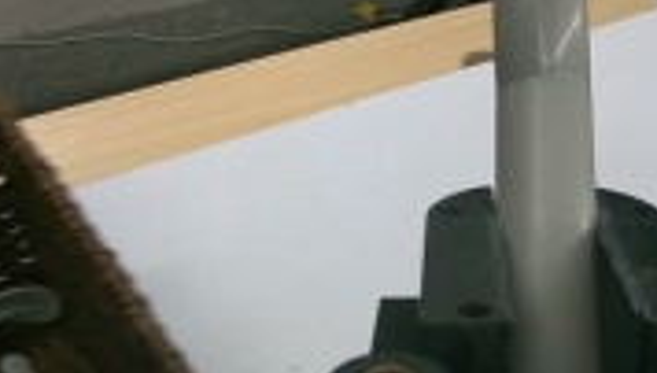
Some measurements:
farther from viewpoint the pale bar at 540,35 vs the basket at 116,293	the basket
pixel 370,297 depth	441 mm
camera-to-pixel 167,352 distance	269 mm
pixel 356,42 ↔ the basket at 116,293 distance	410 mm
